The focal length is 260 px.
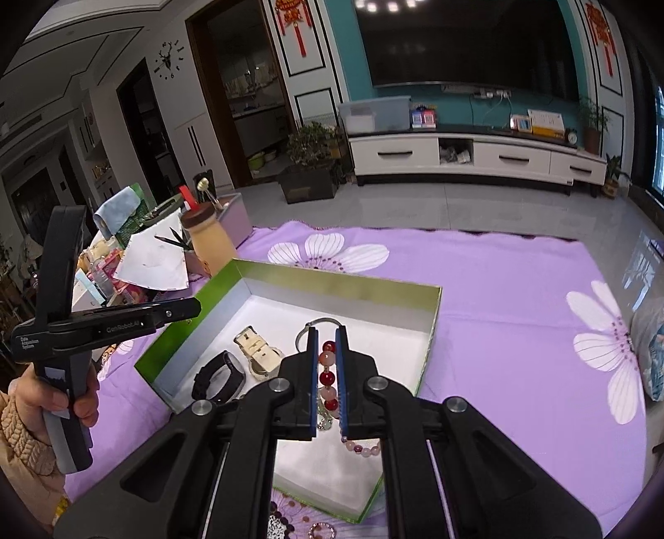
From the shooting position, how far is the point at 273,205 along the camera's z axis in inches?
74.84

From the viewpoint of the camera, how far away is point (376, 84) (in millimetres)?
1463

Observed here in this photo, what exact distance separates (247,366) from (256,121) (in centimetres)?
339.1

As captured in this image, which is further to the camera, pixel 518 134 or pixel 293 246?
pixel 518 134

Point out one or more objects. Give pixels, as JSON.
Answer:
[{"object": "red bead bracelet", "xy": [328, 377]}]

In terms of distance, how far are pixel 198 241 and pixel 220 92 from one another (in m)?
2.608

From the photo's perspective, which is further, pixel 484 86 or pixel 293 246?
pixel 484 86

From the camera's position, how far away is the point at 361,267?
387 millimetres

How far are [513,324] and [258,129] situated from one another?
11.447 feet

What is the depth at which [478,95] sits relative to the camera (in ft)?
4.163

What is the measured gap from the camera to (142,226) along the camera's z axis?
0.535m

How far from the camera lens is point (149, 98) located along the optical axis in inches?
99.88

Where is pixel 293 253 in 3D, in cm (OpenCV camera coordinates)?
(-6.3, -2.8, 45.5)

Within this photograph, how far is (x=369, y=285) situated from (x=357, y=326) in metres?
0.065

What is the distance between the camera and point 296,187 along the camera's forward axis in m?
1.761

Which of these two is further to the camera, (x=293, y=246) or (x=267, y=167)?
(x=267, y=167)

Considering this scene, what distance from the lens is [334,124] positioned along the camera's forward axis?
1803 millimetres

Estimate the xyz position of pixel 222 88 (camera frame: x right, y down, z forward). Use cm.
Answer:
(-111.5, -190.9, 202.6)
